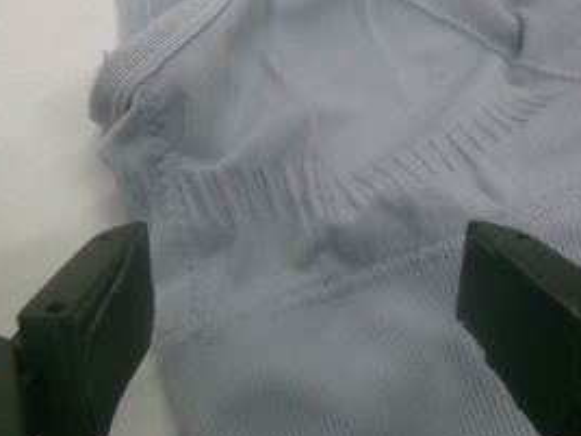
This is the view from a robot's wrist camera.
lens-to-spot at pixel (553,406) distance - 3 inches.
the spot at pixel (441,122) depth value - 7 inches.
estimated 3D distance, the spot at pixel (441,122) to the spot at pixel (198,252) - 4 inches.
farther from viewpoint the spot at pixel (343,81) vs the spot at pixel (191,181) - The spot at pixel (343,81).
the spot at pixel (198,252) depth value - 5 inches.
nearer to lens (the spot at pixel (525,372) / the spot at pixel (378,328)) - The spot at pixel (525,372).
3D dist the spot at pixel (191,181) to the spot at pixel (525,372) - 4 inches.
